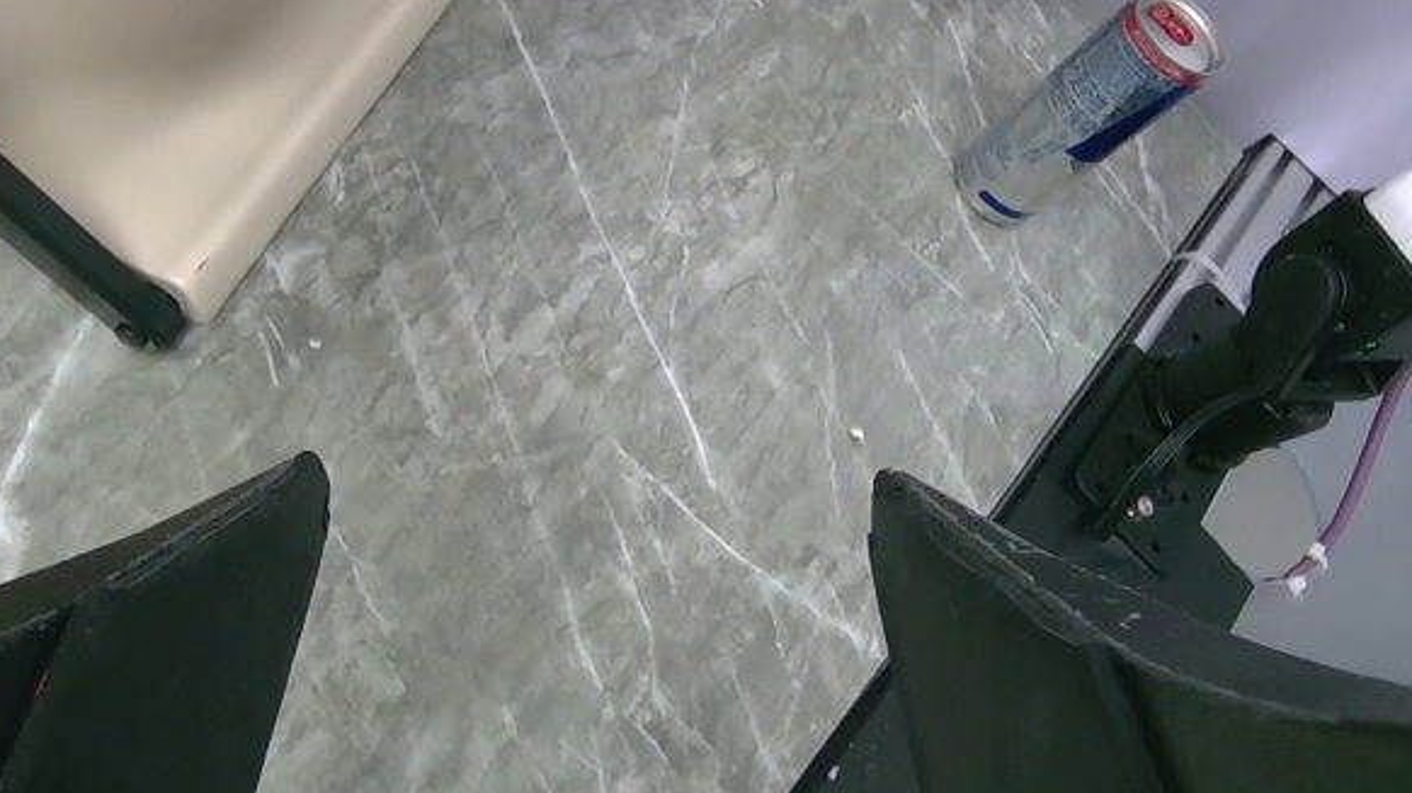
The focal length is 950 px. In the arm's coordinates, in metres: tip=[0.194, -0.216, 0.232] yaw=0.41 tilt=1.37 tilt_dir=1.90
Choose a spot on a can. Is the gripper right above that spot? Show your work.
Can: at (1156, 52)
Where the gripper would land: (400, 690)
Error right in the image ≈ 0.285 m
Error up in the image ≈ 0.276 m
Image right, in the arm's axes = (cos(yaw), sin(yaw)) = (cos(0.41), sin(0.41)) = (0.917, 0.399)
Image up, in the arm's axes = (-sin(yaw), cos(yaw)) = (-0.399, 0.917)
Move = error right × image right + error up × image up = 0.285 × (0.917, 0.399) + 0.276 × (-0.399, 0.917) = (0.151, 0.367) m
New position = tip + move = (0.194, -0.216) + (0.151, 0.367) = (0.345, 0.151) m
Distance to move = √(0.151² + 0.367²) = 0.397 m
Lined up (within 0.02 m)? 0.397 ≥ 0.02, so no
